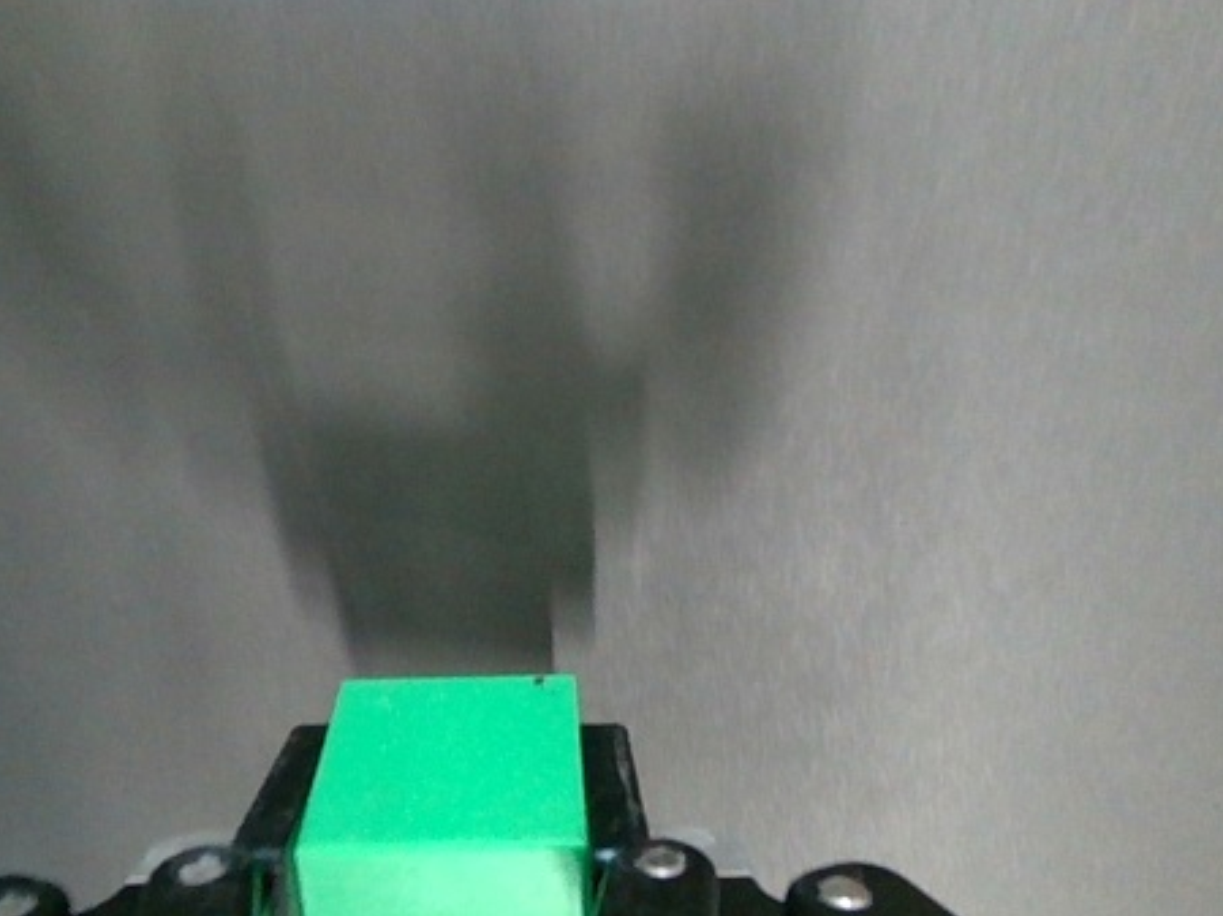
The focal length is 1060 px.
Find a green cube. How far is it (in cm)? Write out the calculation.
Location: (449, 890)
Edge pixels: (291, 868), (587, 862)
Apparent size = √((587 − 291)² + (868 − 862)²) = 296 px
Physical size ≈ 3.3 cm
Distance = focal length × physical size / apparent size = 1060 × 3.3 / 296 = 11.8 cm
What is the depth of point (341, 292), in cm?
15.9
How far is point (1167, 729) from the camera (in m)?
0.172
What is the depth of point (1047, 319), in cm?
14.8
